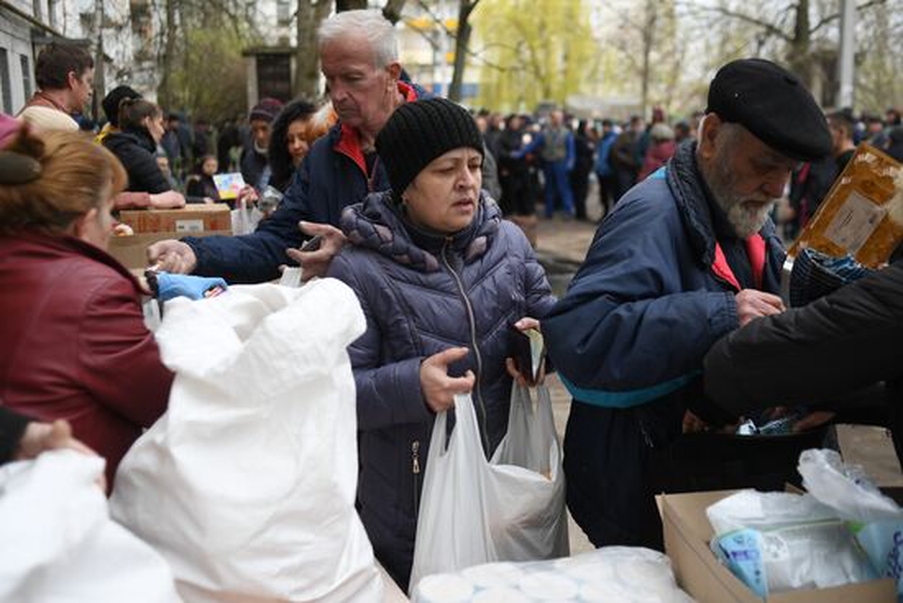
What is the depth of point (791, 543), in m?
1.607
